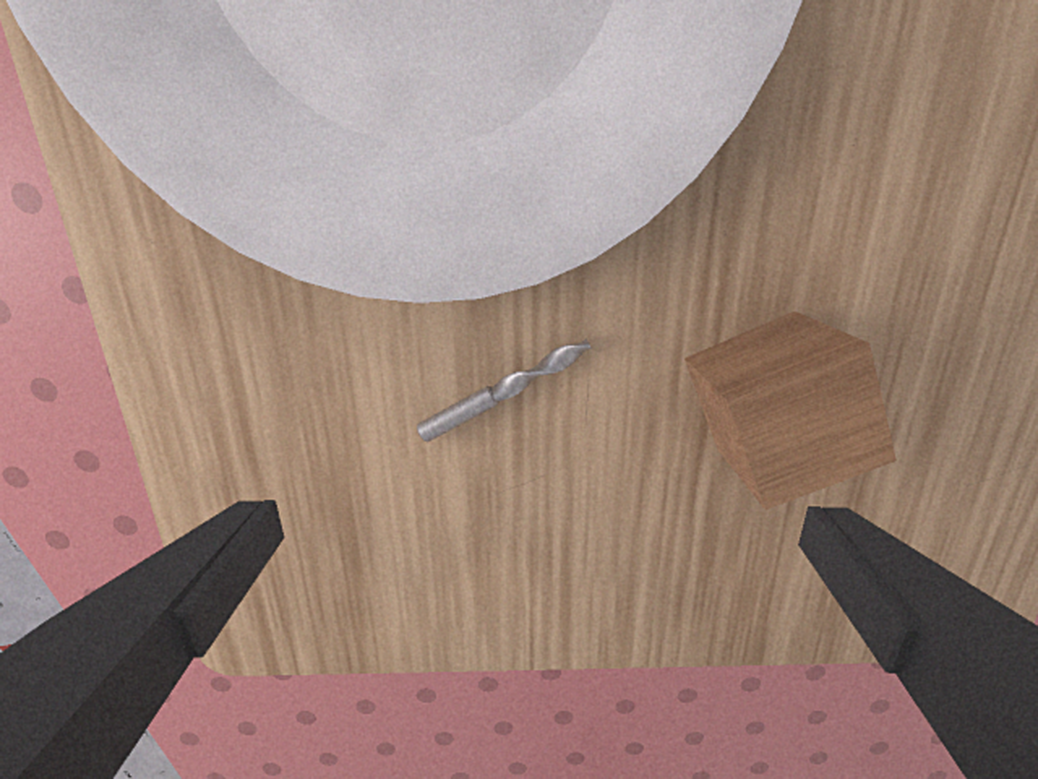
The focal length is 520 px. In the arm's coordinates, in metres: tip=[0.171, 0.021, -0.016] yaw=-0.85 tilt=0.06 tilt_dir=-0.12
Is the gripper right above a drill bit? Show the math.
Drill bit: at (498, 391)
Spot straight below the gripper: (525, 375)
Error right in the picture ≈ -0.010 m
Error up in the picture ≈ -0.006 m
Picture right, in the arm's axes = (cos(yaw), sin(yaw)) = (cos(-0.85), sin(-0.85)) = (0.660, -0.751)
Picture up, in the arm's axes = (-sin(yaw), cos(yaw)) = (0.751, 0.660)
Move = error right * picture right + error up * picture up = -0.010 * (0.660, -0.751) + (-0.006) * (0.751, 0.660) = (-0.011, 0.004) m
New position = tip + move = (0.171, 0.021) + (-0.011, 0.004) = (0.160, 0.025) m
Distance to move = sqrt((-0.011)^2 + 0.004^2) = 0.012 m
Lined up (within 0.02 m)? 0.012 < 0.02, so yes
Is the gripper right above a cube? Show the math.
Cube: at (793, 406)
Spot straight below the gripper: (525, 375)
Error right in the picture ≈ 0.074 m
Error up in the picture ≈ 0.001 m
Picture right, in the arm's axes = (cos(yaw), sin(yaw)) = (cos(-0.85), sin(-0.85)) = (0.660, -0.751)
Picture up, in the arm's axes = (-sin(yaw), cos(yaw)) = (0.751, 0.660)
Move = error right * picture right + error up * picture up = 0.074 * (0.660, -0.751) + 0.001 * (0.751, 0.660) = (0.050, -0.055) m
New position = tip + move = (0.171, 0.021) + (0.050, -0.055) = (0.221, -0.034) m
Distance to move = sqrt(0.050^2 + (-0.055)^2) = 0.074 m
Lined up (within 0.02 m)? 0.074 >= 0.02, so no
